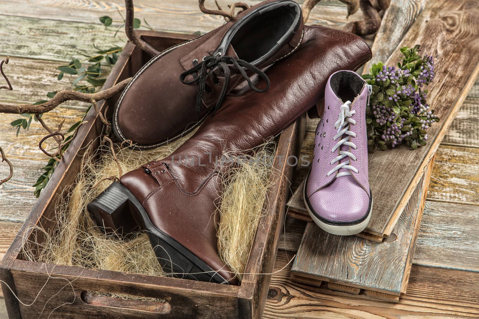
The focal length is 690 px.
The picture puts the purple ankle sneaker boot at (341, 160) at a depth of 91.8 centimeters.
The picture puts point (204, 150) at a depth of 89.5 centimeters.
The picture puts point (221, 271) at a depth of 77.6 centimeters.
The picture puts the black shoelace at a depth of 91.7 centimeters.
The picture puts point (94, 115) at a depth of 94.4 centimeters.
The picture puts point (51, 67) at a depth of 124.9 centimeters.
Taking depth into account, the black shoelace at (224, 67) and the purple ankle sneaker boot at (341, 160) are 19.7 centimeters apart.
